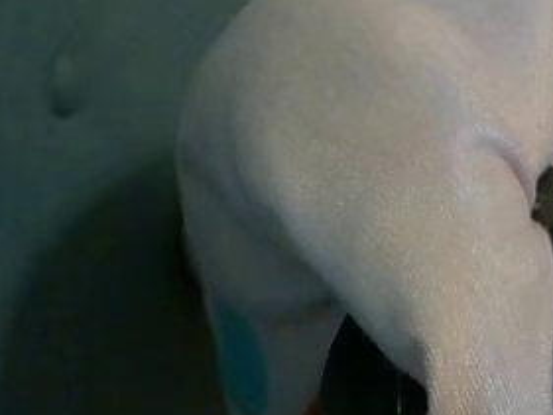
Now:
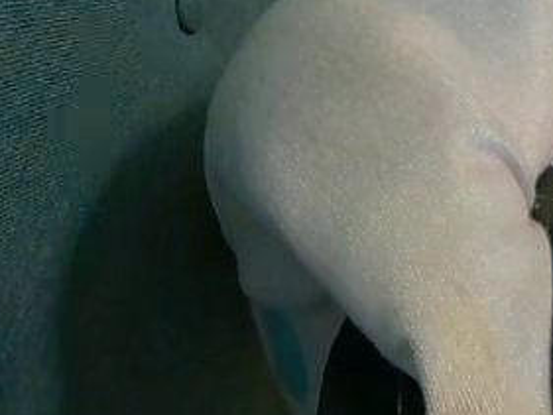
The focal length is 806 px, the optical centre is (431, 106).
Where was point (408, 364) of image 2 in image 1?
on the gripper
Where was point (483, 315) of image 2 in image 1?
moved
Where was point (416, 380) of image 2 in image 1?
on the gripper
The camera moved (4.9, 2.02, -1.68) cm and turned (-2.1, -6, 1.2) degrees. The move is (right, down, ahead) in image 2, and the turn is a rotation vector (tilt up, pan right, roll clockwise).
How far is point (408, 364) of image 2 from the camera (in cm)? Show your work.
Match in image 1: it moves with the camera, so can't triangulate
Depth ≈ 6.9 cm
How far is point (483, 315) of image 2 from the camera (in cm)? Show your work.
Match in image 1: it moved, so can't triangulate
Depth ≈ 7.0 cm
